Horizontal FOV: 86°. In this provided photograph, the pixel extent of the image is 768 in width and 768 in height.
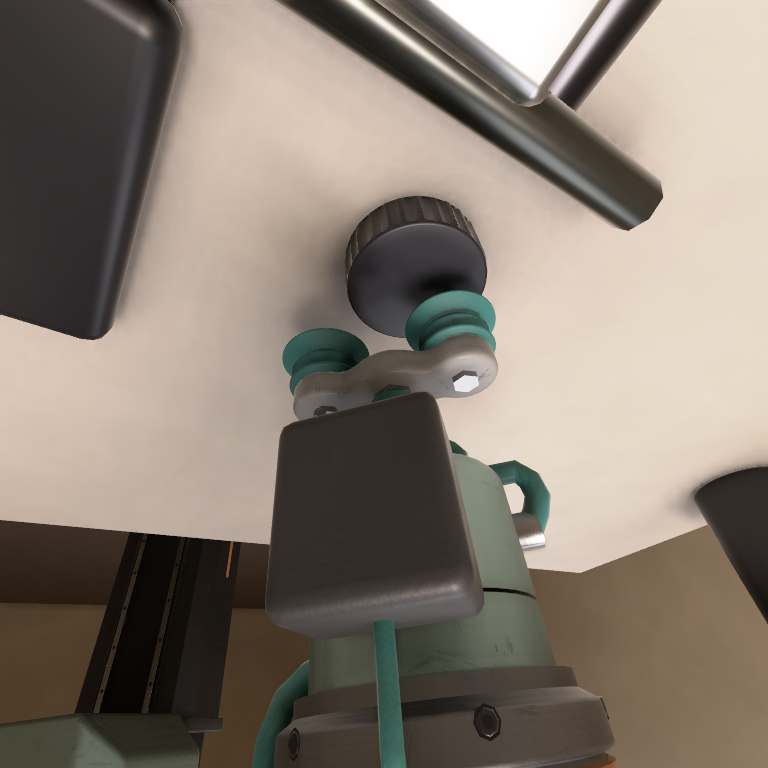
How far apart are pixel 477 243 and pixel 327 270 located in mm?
59

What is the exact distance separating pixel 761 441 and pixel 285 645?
423.5 cm

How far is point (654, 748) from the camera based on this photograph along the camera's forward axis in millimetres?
1521

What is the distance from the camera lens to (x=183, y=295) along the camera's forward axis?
0.550ft

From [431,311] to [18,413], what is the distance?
0.726 ft

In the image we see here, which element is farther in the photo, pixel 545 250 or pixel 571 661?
pixel 571 661

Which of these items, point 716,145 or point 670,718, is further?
point 670,718

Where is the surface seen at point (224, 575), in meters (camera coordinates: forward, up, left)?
(0.783, -0.363, 0.302)

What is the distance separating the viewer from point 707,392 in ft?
0.840

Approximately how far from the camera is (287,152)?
0.130 meters

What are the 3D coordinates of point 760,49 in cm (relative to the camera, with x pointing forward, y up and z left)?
(12.1, 9.8, -11.0)

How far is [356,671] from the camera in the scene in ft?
0.236

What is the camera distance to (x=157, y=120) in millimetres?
109

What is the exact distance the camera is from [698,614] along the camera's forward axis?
151.0 cm

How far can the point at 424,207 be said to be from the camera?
0.140 metres

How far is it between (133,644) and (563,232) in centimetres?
88.5

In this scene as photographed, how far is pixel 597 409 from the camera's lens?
260 millimetres

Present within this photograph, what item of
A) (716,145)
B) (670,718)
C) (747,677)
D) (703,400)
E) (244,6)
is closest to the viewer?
(244,6)

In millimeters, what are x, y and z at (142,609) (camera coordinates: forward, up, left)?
(733, -400, 429)

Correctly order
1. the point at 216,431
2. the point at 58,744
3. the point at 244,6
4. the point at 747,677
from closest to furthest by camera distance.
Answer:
1. the point at 244,6
2. the point at 216,431
3. the point at 58,744
4. the point at 747,677

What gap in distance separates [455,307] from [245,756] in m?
4.245

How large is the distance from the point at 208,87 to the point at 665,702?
86.03 inches

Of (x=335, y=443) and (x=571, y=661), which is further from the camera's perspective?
(x=571, y=661)
